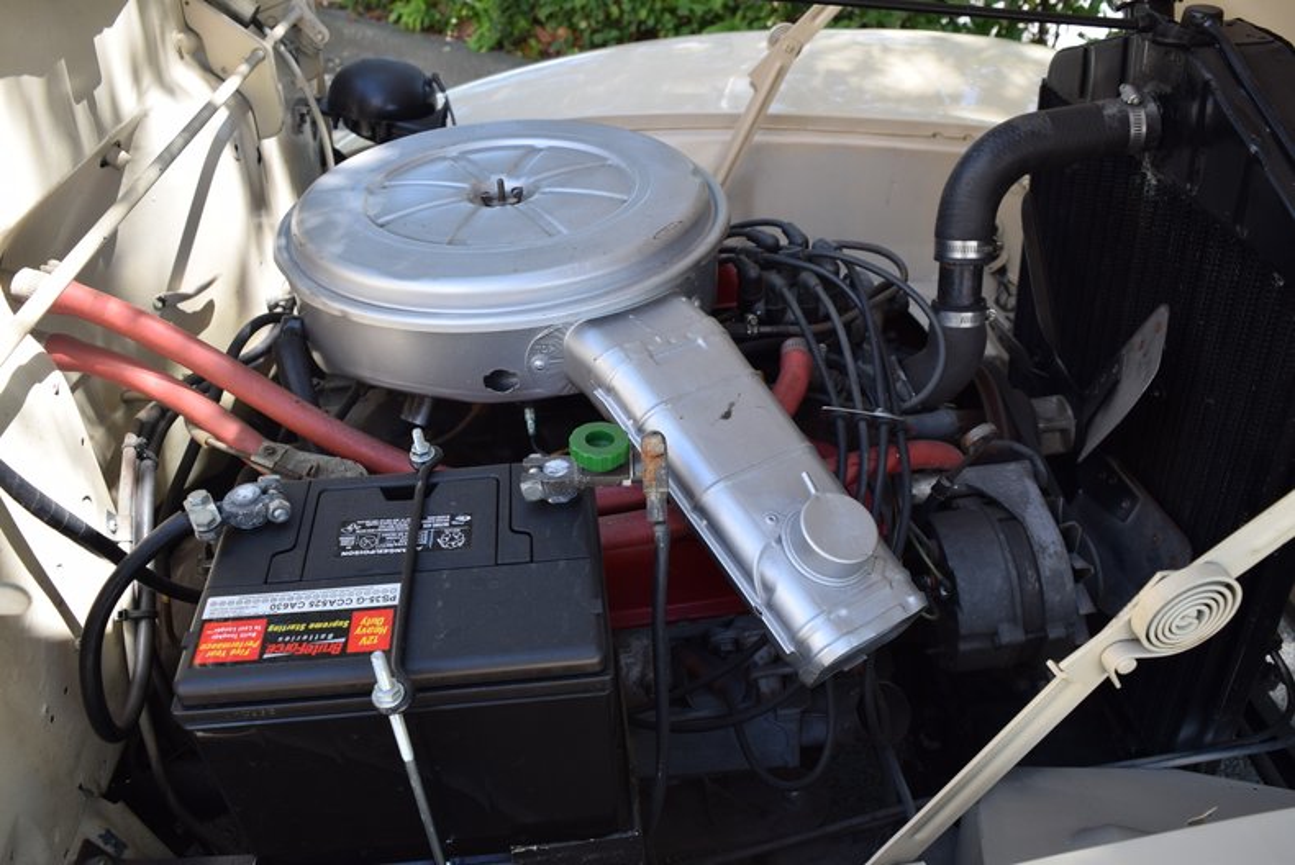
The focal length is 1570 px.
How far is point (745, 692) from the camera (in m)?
1.06
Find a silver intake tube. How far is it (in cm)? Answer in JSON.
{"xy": [749, 484], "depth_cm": 92.9}
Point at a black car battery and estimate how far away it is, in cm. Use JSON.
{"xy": [459, 669], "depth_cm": 82.1}
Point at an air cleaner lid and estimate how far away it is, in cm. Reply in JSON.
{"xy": [502, 226], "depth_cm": 105.4}
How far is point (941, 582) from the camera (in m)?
1.03
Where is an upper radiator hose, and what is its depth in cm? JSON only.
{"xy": [984, 203], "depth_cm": 105.1}
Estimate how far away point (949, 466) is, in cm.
108.1
